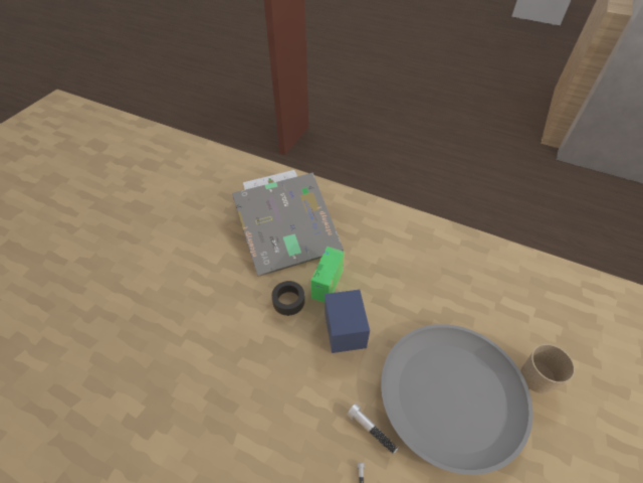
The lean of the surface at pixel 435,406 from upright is 90°.
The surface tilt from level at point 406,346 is 39°.
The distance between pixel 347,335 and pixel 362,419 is 0.10 m.
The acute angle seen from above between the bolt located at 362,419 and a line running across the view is 44°.
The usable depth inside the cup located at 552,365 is 0.04 m.
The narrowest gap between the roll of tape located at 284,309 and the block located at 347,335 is 0.03 m.
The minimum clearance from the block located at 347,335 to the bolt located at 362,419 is 0.07 m.
